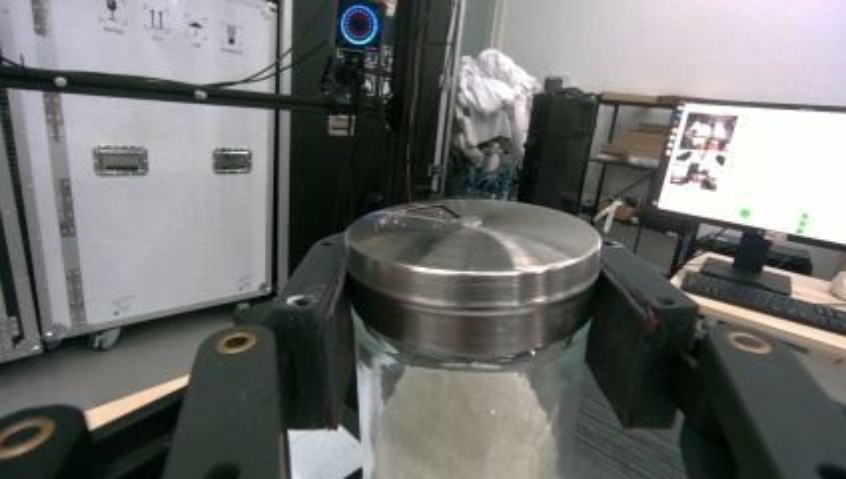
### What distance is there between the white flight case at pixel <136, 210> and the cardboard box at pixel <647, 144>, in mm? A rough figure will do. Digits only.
2743

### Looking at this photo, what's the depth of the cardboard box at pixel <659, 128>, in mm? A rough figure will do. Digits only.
2684

